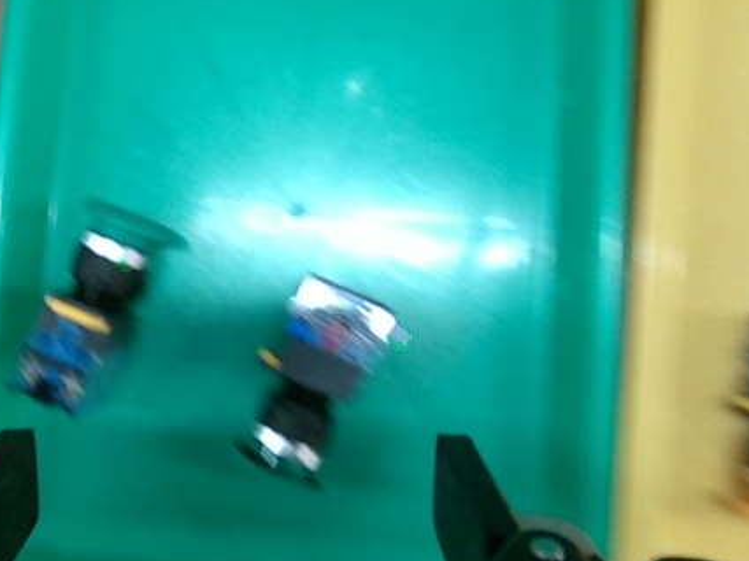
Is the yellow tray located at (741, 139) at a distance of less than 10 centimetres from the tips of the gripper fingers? no
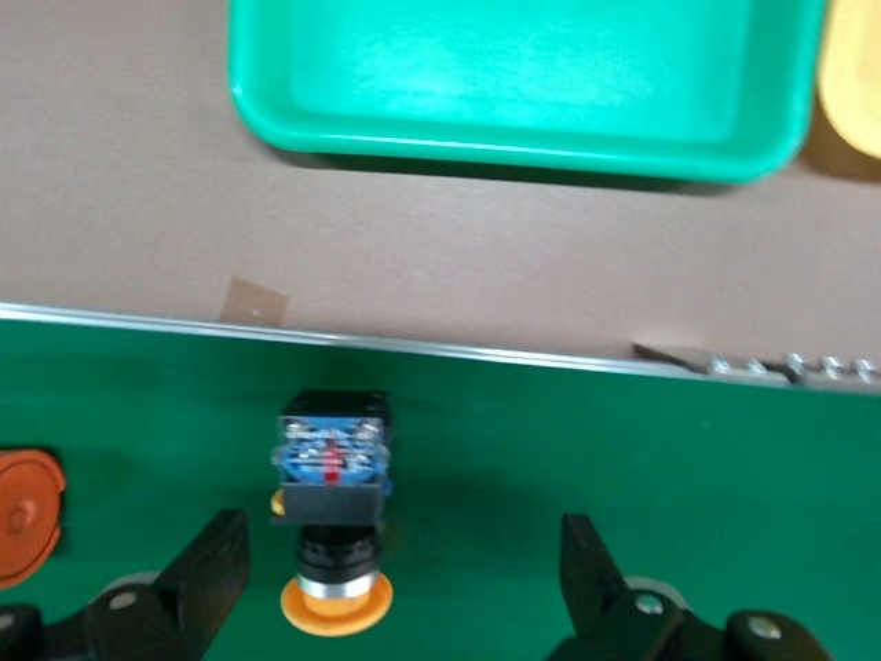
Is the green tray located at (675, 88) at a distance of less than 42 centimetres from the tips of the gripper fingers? yes
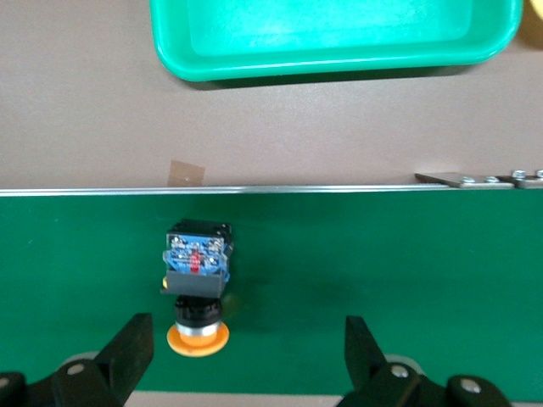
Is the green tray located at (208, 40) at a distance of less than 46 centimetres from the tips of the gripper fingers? yes
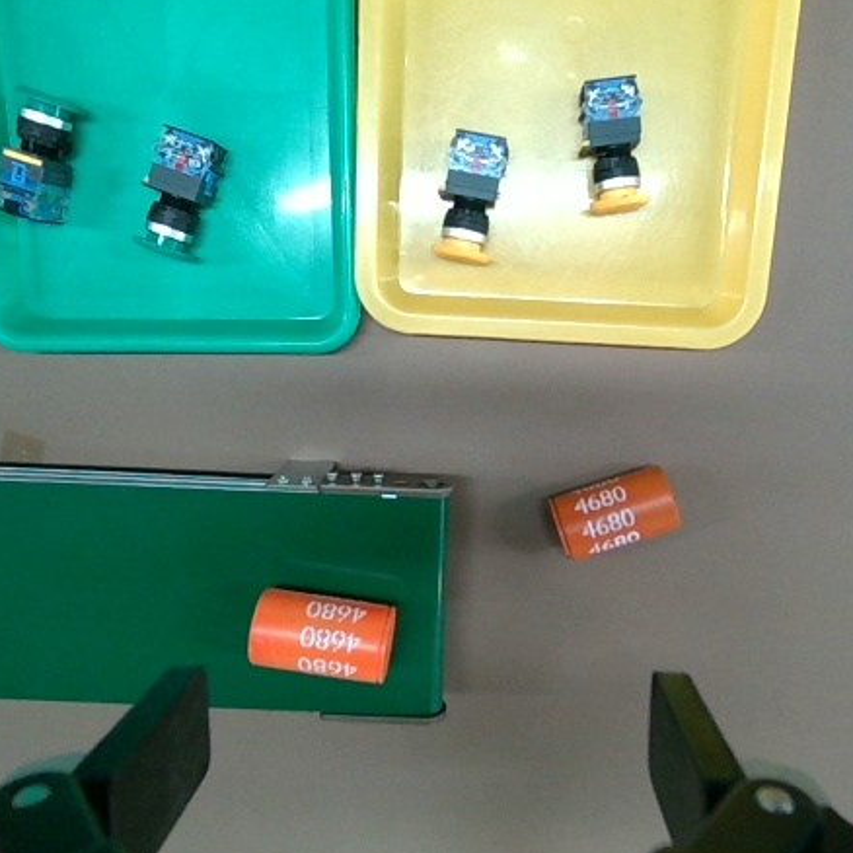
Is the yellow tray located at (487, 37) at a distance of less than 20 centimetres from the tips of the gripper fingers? no
